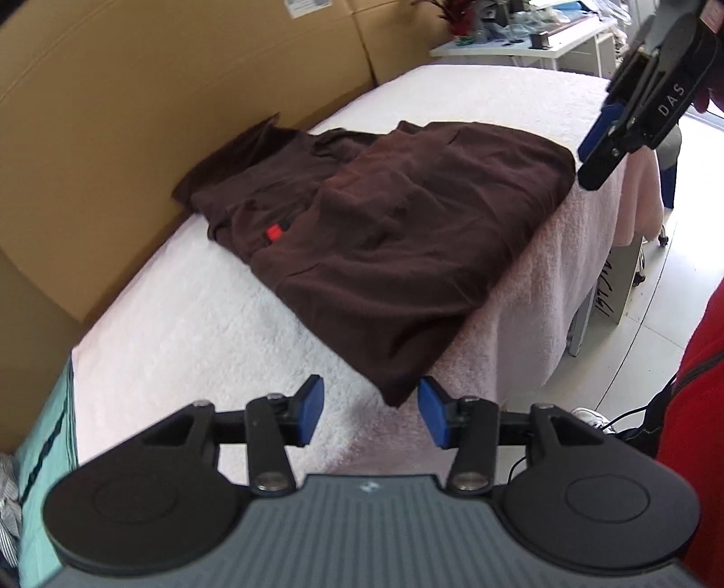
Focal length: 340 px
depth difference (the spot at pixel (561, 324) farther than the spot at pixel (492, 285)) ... 129 mm
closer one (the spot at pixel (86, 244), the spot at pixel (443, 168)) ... the spot at pixel (443, 168)
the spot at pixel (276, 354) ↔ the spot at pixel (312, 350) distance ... 30 mm
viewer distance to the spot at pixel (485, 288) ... 176 mm
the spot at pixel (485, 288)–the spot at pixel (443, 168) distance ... 107 mm
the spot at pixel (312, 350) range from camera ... 221 mm
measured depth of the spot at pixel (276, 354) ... 231 mm
